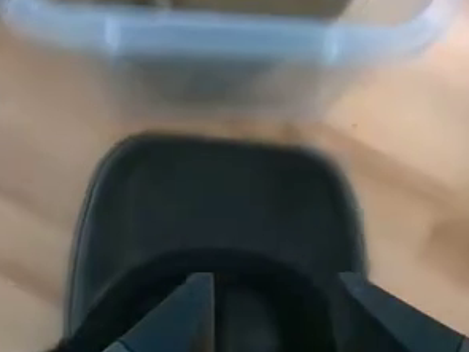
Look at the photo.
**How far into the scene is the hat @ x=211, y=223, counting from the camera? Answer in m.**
0.294 m or so.

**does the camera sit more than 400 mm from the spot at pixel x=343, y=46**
No

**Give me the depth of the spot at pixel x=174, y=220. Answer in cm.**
The depth is 29.2 cm.

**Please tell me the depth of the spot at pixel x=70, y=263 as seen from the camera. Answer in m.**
Maybe 0.321 m.

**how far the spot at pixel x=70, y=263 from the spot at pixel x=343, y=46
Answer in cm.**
I get 21.1 cm.

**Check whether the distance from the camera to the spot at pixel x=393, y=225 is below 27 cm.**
No

